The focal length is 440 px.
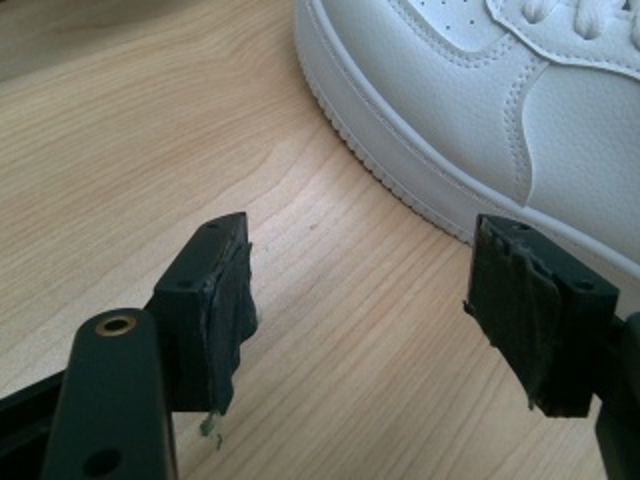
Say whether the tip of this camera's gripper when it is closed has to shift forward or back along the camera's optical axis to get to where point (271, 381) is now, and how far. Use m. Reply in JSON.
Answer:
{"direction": "forward", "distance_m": 0.026}

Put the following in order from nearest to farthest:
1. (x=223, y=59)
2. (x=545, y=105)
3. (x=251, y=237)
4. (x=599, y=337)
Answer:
(x=599, y=337)
(x=545, y=105)
(x=251, y=237)
(x=223, y=59)

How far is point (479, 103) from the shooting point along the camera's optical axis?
140 mm

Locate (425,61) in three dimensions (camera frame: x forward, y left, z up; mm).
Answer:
(144, -35, 59)

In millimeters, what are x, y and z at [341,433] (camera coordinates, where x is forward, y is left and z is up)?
(136, -7, -61)

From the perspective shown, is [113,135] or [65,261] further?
[113,135]

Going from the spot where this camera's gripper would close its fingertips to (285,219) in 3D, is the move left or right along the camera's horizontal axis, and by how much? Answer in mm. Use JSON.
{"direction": "left", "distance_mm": 22}

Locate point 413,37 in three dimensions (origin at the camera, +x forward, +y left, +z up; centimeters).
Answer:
(14.5, -3.1, 6.8)

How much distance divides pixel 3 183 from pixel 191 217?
63mm

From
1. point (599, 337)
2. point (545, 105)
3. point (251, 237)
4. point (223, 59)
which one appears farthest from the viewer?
point (223, 59)

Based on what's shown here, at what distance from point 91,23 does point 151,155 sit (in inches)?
2.77

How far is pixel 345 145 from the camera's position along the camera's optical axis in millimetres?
182

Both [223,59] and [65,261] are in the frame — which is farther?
[223,59]

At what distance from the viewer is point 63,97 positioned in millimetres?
163

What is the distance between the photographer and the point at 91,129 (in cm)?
16.0

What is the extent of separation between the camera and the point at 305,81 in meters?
0.192

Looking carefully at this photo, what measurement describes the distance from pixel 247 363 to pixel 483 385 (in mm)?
83

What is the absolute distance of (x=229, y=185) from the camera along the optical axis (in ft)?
0.535

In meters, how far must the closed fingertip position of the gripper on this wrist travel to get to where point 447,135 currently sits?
0.062

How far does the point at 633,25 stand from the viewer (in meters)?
0.124

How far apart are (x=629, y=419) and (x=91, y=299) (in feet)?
0.455

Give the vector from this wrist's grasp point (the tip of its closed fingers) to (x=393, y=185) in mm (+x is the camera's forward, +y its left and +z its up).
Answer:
(61, -19, 24)

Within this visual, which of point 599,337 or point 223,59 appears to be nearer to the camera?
point 599,337

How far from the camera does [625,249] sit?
139 mm

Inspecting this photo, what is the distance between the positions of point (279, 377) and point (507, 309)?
3.15 inches

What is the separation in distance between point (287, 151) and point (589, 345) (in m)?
0.131

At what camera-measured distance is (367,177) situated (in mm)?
178
